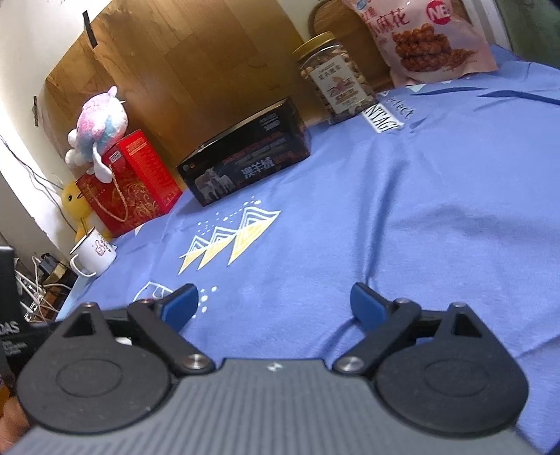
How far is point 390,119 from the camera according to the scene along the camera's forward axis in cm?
31.3

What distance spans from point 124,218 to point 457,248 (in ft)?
2.102

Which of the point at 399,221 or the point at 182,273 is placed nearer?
the point at 399,221

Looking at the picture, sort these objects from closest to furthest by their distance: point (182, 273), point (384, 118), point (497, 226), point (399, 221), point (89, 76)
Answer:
point (497, 226) < point (399, 221) < point (182, 273) < point (384, 118) < point (89, 76)

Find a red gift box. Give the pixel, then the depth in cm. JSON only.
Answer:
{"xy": [129, 178], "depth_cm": 49.4}

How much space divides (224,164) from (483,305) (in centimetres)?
36.1

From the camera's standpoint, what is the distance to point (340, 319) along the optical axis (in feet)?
0.474

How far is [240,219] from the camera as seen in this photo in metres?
0.308

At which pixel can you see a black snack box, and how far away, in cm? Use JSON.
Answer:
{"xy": [244, 157], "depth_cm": 36.9}

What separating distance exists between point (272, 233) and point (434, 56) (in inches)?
14.79

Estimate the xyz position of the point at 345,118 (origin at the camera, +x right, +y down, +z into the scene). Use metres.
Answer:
(0.122, -0.187, 0.411)

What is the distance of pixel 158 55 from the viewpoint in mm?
436

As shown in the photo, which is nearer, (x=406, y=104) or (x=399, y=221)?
(x=399, y=221)

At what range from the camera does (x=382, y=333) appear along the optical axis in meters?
0.069

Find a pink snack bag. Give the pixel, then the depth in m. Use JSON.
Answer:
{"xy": [430, 38], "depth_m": 0.266}

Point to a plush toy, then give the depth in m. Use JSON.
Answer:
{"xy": [98, 126], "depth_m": 0.414}

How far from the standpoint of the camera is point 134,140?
0.498 m

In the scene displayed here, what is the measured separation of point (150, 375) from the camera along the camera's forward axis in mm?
48

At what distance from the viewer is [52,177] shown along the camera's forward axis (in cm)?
64.6

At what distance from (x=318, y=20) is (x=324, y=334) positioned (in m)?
0.527

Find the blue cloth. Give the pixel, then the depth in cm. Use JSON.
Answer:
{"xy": [437, 209], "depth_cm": 15.6}

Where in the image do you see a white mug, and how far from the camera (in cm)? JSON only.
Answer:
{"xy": [94, 253], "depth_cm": 45.8}

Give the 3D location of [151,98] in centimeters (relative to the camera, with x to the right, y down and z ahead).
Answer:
(-28.5, -29.8, 50.2)
